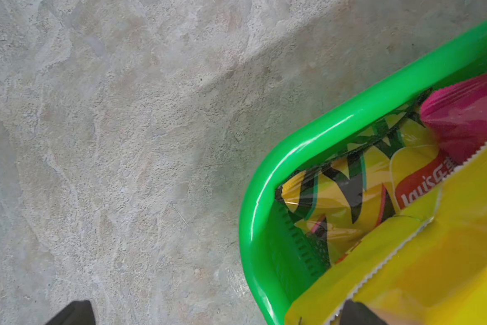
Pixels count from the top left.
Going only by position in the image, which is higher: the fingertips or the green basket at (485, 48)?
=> In the image, the green basket at (485, 48) appears higher than the fingertips.
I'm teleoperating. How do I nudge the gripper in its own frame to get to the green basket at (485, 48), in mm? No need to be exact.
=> In the end effector's own frame, reaching the green basket at (485, 48) takes a move of 151 mm right, 65 mm up and 103 mm forward.
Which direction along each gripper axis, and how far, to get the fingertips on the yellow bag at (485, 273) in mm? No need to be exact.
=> Move 96 mm right, 6 mm up and 8 mm forward.
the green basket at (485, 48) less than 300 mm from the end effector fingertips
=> yes
